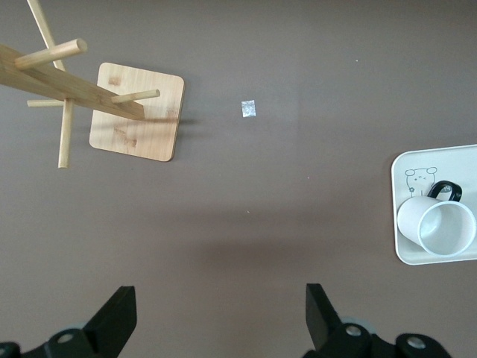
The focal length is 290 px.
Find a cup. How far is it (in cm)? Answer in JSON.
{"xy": [441, 227], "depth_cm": 54.7}
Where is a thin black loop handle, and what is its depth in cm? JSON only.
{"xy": [440, 186], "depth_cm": 51.9}
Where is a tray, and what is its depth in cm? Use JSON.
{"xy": [416, 169], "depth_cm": 54.0}
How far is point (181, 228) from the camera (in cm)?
56.3
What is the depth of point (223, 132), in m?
0.54
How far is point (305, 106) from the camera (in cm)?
53.4
